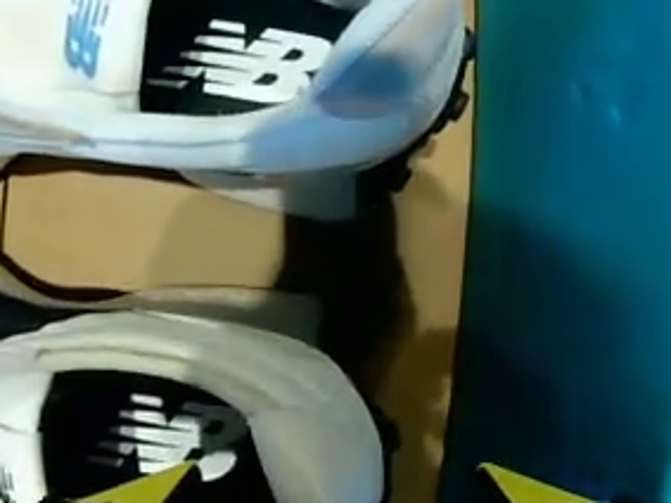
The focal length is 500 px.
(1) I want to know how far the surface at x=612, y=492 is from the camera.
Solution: About 96 mm.
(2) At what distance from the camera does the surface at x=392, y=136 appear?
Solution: Looks like 123 mm.
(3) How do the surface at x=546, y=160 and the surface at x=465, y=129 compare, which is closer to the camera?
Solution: The surface at x=546, y=160 is closer to the camera.
